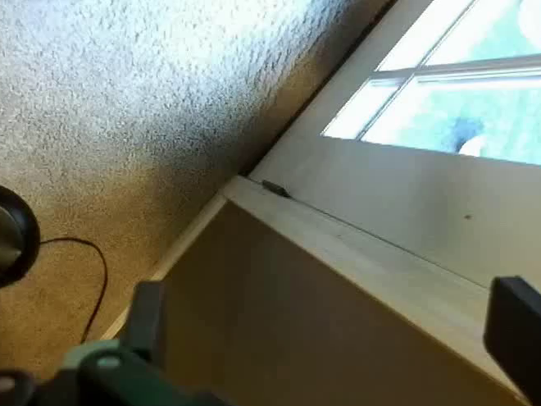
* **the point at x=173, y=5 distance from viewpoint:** 105.7cm
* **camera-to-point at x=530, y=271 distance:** 49.2cm
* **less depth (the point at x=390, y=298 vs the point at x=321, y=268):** The point at x=390, y=298
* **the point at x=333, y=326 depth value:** 63.7cm
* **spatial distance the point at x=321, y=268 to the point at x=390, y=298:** 14.9cm
